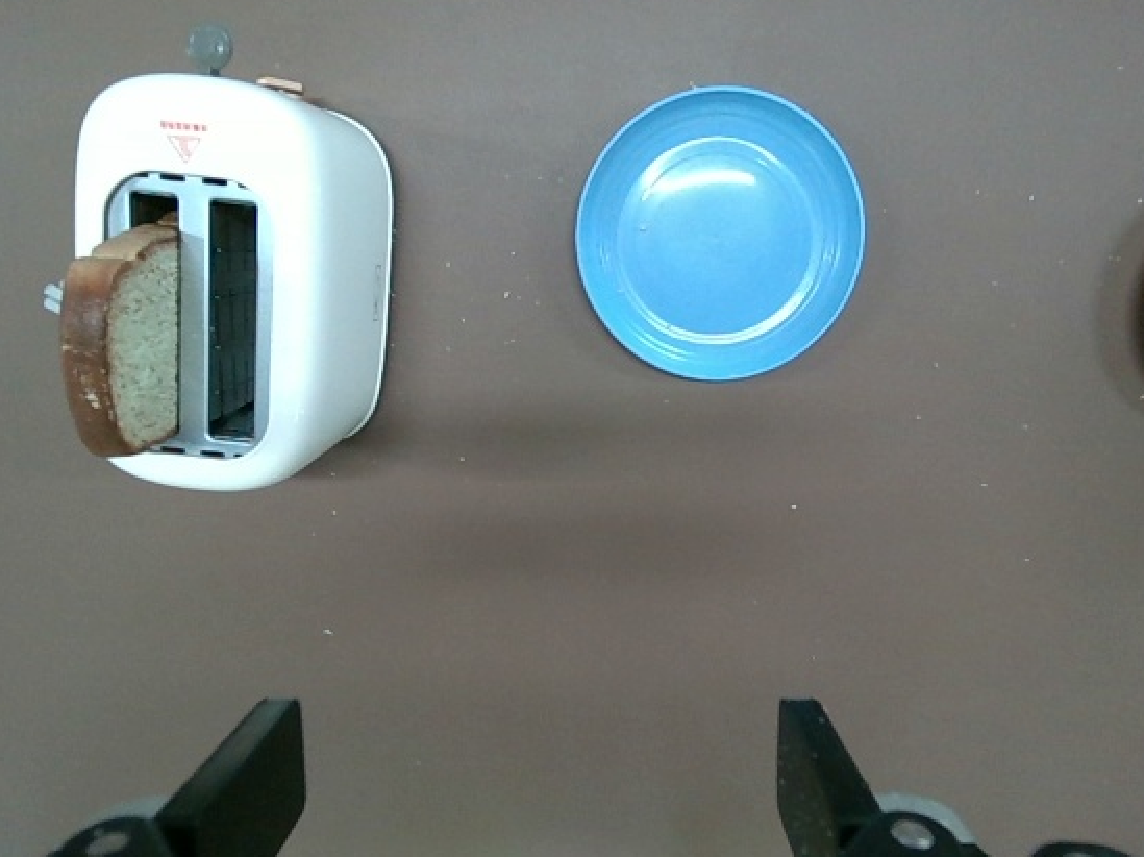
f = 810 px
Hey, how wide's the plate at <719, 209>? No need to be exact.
20 centimetres

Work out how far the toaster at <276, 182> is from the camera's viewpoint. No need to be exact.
41 centimetres

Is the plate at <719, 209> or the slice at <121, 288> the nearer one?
The slice

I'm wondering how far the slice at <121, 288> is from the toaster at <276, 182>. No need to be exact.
9 centimetres

